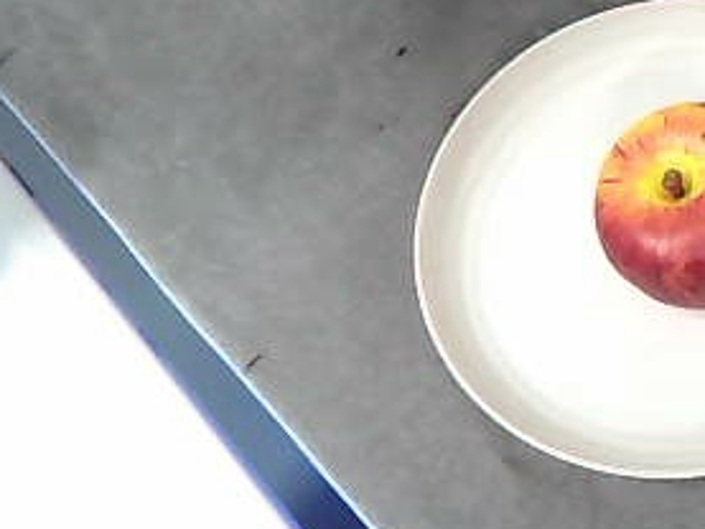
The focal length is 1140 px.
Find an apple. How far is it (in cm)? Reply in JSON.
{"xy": [693, 179], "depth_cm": 40.6}
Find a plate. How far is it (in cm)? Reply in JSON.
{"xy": [627, 382], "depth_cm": 45.1}
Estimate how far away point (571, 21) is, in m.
0.509
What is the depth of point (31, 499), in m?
0.498
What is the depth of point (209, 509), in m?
0.479
